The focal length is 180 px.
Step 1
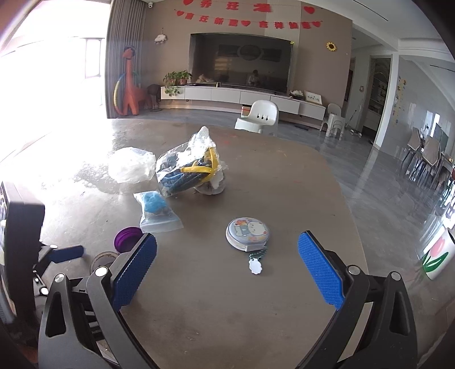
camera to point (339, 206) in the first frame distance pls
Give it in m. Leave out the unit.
0.30
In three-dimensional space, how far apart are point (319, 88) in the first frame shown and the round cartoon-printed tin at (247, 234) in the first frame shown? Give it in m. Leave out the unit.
3.02
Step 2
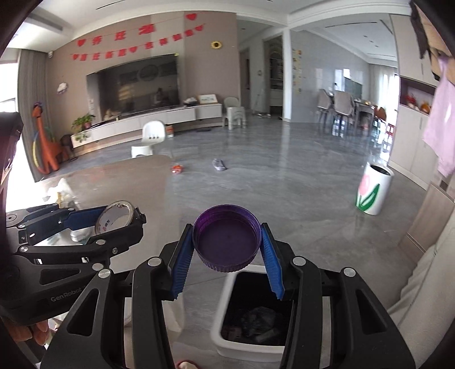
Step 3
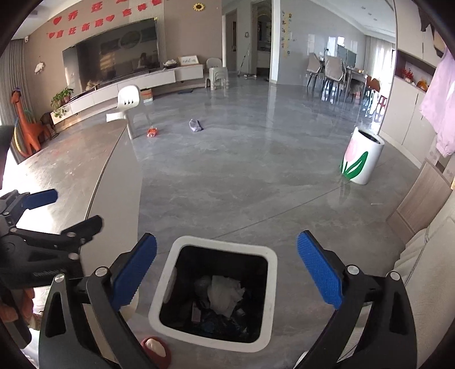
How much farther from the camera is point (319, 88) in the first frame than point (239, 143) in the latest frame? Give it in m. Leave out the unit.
1.04
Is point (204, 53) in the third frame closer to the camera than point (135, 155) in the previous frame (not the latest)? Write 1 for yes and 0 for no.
0
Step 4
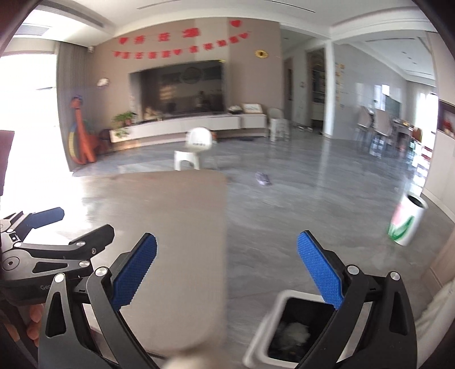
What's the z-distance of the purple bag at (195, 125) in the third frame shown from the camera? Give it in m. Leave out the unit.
1.38
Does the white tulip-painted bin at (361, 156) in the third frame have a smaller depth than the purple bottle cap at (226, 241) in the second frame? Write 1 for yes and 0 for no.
0
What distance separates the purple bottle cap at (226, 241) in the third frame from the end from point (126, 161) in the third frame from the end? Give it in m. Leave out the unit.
0.71
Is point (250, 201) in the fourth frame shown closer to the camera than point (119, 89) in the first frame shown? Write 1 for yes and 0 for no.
1
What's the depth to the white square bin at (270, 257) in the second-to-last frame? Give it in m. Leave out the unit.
0.30
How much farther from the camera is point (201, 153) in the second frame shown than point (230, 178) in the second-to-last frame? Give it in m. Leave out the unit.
0.95
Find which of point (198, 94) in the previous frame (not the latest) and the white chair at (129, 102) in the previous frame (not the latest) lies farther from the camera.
point (198, 94) in the previous frame (not the latest)
